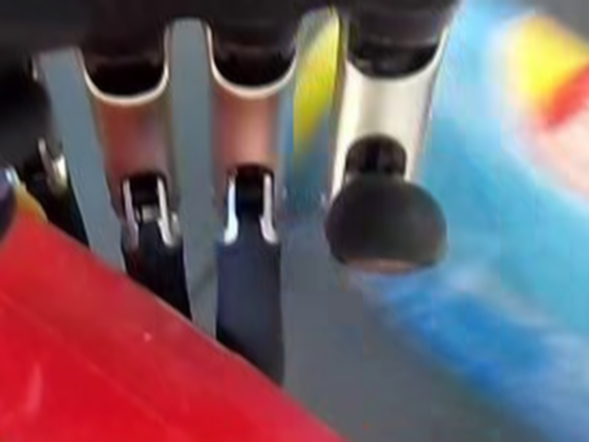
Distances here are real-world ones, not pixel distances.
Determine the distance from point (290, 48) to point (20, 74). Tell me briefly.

approx 8.5 cm

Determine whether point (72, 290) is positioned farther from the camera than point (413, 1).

Yes

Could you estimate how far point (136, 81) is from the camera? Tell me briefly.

About 14.3 cm from the camera.

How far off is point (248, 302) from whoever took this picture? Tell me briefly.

About 14.9 cm.

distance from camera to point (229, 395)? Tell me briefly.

Estimated at 11.5 cm.

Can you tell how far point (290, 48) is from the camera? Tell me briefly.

About 14.1 cm.

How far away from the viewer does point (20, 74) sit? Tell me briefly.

The depth is 6.1 cm.

